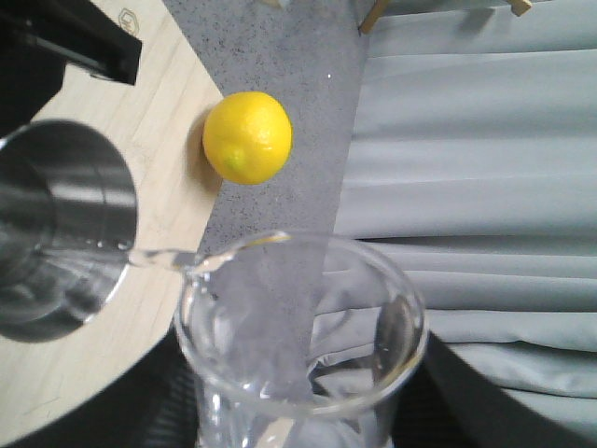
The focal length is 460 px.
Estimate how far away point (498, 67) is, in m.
0.725
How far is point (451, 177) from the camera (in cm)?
69.1
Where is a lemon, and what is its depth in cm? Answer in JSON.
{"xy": [247, 131], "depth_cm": 31.2}
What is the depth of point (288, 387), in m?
0.127
